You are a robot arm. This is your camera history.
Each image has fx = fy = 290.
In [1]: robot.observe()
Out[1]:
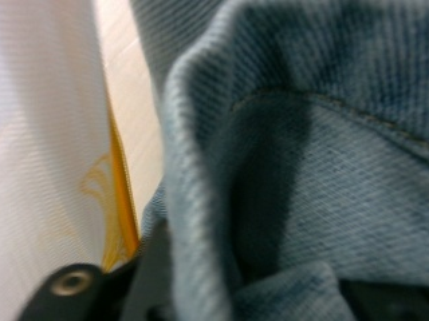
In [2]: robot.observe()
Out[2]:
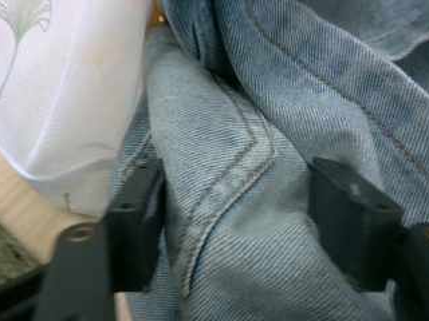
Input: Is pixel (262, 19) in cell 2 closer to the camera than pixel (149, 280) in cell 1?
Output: no
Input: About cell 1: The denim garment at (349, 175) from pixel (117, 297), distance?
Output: about 2.4 inches
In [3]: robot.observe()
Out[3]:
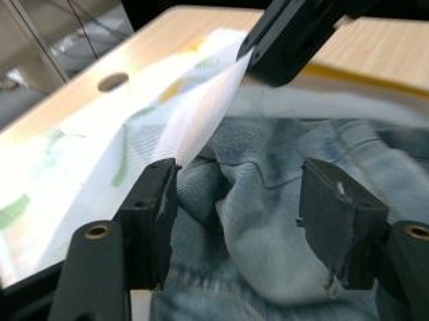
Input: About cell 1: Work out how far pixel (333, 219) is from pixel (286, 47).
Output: about 1.6 inches
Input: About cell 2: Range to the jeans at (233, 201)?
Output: about 3.2 inches
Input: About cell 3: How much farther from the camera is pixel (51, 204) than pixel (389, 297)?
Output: about 9.3 inches
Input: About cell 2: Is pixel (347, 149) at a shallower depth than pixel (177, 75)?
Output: yes
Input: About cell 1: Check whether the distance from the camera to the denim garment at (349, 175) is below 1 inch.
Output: no
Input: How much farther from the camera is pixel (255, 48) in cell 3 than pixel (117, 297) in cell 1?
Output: 2.4 inches
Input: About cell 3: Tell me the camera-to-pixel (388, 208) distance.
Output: about 2.7 inches
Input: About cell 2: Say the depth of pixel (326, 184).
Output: about 3.2 inches
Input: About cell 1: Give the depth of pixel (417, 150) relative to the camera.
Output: about 2.4 inches
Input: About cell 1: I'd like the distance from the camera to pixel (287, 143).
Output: about 2.9 inches
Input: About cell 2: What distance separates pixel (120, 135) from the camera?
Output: about 6.8 inches
